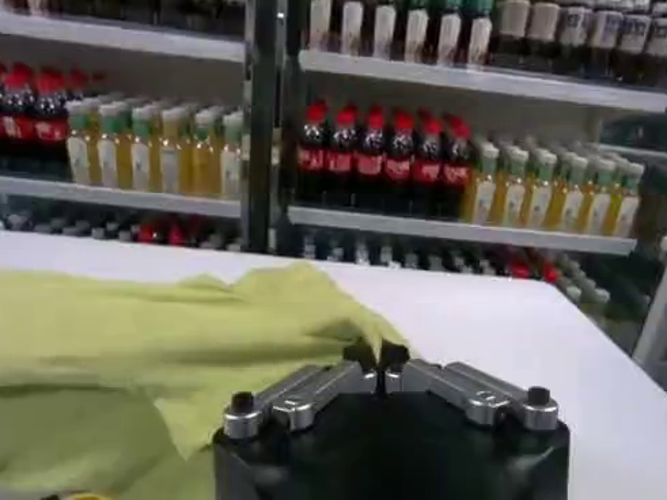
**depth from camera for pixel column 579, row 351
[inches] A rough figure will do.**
18 inches

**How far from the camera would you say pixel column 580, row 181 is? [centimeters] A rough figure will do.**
106 centimeters

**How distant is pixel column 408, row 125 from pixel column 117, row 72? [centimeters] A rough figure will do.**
87 centimeters

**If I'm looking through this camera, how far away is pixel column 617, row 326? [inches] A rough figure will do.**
45 inches

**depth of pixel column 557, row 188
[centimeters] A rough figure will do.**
107 centimeters

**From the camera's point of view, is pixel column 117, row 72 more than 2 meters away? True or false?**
false

